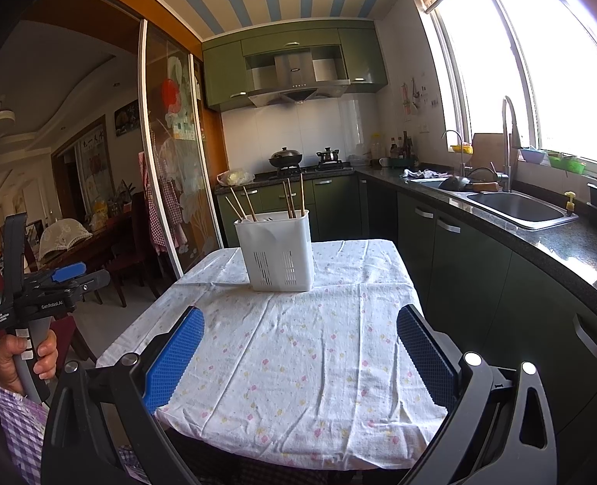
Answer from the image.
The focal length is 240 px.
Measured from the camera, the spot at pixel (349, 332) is 351 mm away.
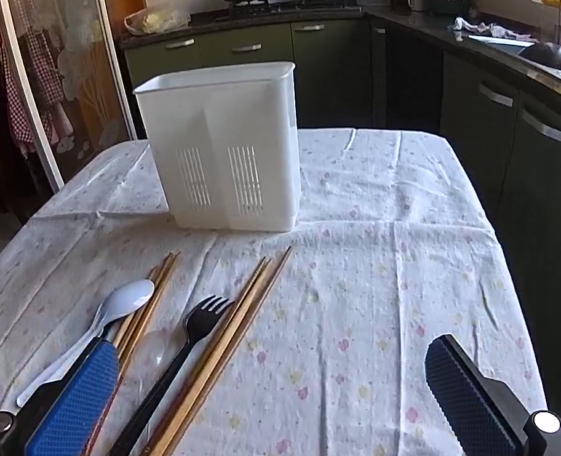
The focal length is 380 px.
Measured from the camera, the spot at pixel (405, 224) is 364 mm away.
